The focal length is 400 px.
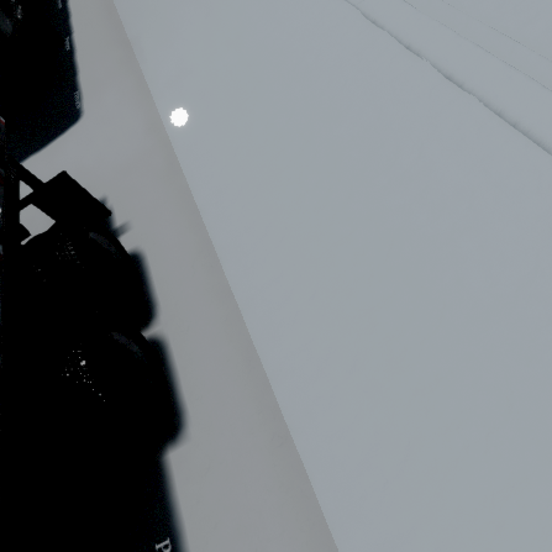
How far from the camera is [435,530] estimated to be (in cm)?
204

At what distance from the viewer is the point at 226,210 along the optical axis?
3800mm

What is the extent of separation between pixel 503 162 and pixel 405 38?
5.91ft

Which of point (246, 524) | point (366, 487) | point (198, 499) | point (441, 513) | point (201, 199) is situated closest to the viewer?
point (441, 513)

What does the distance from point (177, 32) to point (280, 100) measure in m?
2.80

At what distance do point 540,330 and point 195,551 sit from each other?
283 centimetres

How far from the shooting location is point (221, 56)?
5.19 m

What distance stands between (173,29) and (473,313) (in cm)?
594

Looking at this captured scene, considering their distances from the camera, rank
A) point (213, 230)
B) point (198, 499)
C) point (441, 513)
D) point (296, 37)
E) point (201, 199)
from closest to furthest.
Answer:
point (441, 513)
point (198, 499)
point (213, 230)
point (201, 199)
point (296, 37)

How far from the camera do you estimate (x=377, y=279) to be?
2885mm

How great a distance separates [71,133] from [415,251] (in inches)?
250

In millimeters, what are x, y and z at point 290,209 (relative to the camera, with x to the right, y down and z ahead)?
(123, -570, 3512)

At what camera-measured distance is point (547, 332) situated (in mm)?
2342

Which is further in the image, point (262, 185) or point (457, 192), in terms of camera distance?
point (262, 185)

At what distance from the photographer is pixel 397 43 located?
4054 millimetres

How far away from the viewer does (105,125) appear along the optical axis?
6.47 metres

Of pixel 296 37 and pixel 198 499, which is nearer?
pixel 198 499

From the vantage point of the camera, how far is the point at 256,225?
3571 millimetres

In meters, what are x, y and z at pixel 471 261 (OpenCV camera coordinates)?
(1.30, -0.09, 2.70)

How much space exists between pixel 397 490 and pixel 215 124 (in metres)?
3.97

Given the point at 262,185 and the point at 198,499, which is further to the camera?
the point at 262,185

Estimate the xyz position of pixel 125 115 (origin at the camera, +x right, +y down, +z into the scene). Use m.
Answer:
(-2.40, -2.52, 6.38)

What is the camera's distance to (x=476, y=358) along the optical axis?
239 centimetres
